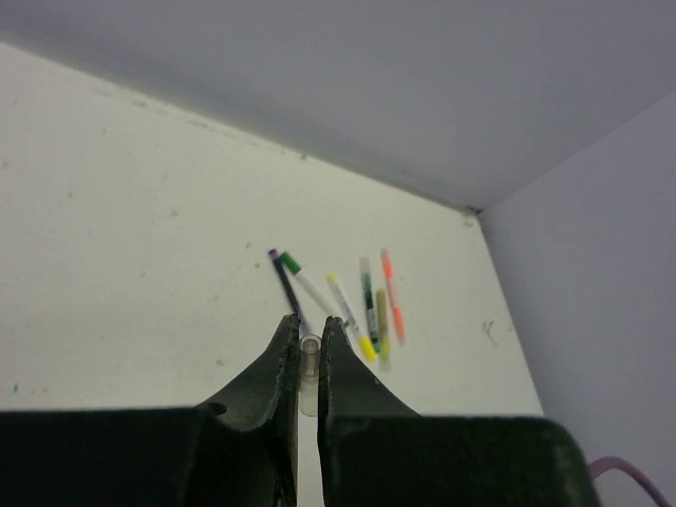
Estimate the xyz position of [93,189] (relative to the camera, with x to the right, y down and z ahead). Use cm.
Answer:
(-25.1, -6.7, 40.9)

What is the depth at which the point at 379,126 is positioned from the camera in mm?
668

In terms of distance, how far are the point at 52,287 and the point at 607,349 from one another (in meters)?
0.799

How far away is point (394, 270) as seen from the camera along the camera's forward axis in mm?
639

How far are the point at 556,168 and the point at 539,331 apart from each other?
13.02 inches

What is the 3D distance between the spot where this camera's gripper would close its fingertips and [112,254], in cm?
32.5

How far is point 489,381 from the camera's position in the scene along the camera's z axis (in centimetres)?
66.1

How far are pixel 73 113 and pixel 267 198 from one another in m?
0.231

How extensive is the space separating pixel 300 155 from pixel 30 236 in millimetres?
369

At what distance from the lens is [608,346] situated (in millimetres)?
702

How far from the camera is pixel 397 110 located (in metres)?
0.643

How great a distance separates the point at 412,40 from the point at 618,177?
47.5cm

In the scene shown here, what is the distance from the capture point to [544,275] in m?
0.814

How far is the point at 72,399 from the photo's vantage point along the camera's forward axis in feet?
1.053

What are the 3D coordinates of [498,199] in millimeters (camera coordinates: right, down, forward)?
(342, -128, 915)

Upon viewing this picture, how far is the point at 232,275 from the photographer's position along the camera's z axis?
462mm

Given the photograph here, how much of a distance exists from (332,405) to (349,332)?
457 millimetres

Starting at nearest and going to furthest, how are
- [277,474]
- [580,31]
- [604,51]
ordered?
[277,474], [580,31], [604,51]

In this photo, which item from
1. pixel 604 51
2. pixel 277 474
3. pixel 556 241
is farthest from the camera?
pixel 556 241

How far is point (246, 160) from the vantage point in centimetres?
55.7

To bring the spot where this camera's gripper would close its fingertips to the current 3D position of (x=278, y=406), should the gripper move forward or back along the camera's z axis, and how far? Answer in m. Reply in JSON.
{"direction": "back", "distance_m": 0.074}

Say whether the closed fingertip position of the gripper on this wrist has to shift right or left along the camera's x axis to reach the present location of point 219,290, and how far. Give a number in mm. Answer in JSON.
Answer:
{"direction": "left", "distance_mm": 127}

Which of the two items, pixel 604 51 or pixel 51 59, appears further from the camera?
pixel 604 51

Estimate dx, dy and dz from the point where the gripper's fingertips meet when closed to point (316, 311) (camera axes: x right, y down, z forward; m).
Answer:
(-0.027, 0.043, 0.362)

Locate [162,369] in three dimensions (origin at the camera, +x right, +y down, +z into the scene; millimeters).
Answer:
(-166, 102, 372)

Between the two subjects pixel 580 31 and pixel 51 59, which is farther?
pixel 580 31

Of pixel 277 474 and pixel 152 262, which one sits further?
pixel 152 262
